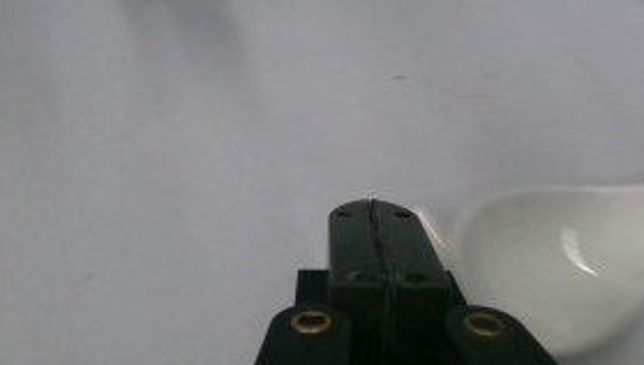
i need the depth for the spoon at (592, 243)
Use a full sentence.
The estimated depth of the spoon at (592, 243) from the camera is 5.4in.
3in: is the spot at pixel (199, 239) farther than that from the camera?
Yes
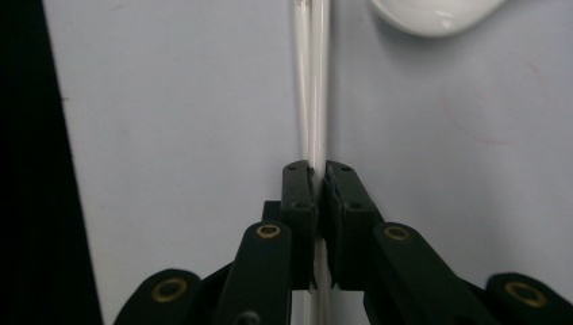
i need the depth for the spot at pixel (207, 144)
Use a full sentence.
The estimated depth of the spot at pixel (207, 144) from the camera is 4.5in.
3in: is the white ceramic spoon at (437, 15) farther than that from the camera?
Yes
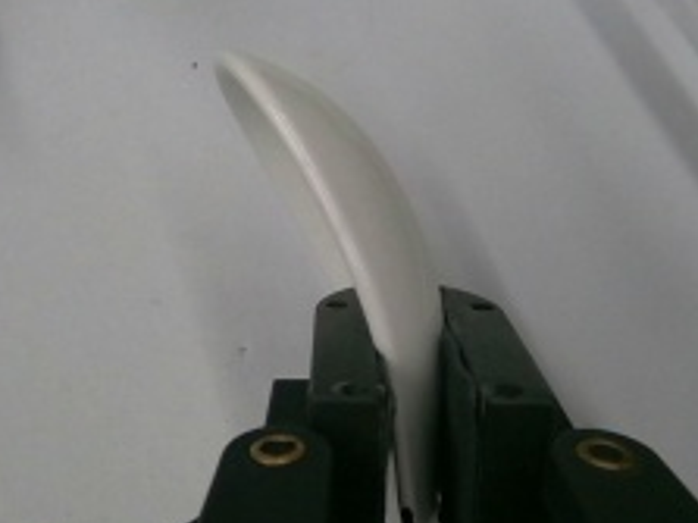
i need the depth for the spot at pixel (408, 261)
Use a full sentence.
The estimated depth of the spot at pixel (408, 261) from the camera is 3.8in.
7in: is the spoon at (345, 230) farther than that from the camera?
No
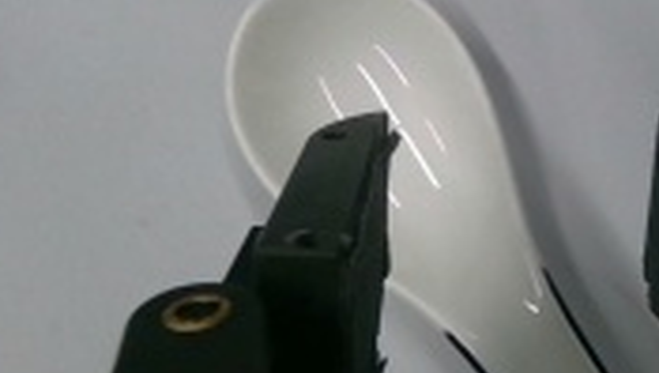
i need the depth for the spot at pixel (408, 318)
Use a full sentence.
The estimated depth of the spot at pixel (408, 318) from the camera is 5.6in.
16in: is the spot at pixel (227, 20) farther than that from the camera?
No
